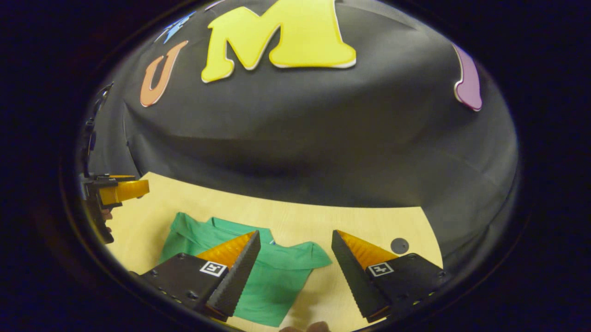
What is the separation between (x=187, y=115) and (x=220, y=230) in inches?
14.11

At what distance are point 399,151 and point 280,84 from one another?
11.24 inches

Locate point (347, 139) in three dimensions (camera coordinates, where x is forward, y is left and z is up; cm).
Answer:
(27.6, -10.2, 6.9)

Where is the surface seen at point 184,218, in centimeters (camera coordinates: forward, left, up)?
(27.3, 27.8, -13.7)

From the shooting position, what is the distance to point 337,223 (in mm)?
326

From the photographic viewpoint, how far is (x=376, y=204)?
1.216ft

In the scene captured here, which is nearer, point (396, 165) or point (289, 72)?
point (289, 72)

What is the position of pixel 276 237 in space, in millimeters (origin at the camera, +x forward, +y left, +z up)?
(287, 42, -165)

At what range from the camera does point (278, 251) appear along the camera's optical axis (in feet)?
0.826

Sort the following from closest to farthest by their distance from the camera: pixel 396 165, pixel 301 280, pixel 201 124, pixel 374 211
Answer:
pixel 301 280
pixel 396 165
pixel 201 124
pixel 374 211

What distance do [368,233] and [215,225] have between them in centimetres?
36.3

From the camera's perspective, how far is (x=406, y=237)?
26.5cm

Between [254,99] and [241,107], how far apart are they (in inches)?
1.46

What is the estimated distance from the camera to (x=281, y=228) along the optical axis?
310 millimetres

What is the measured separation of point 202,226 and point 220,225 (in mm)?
48

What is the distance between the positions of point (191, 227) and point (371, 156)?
45.6cm

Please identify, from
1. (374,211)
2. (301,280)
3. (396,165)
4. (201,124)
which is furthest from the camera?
(374,211)

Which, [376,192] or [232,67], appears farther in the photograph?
[376,192]

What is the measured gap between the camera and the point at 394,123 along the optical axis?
0.226 meters

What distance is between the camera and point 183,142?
374mm

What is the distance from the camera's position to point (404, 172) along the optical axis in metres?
0.289

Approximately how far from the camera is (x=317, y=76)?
0.678ft

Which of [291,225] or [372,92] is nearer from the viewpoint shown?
[372,92]
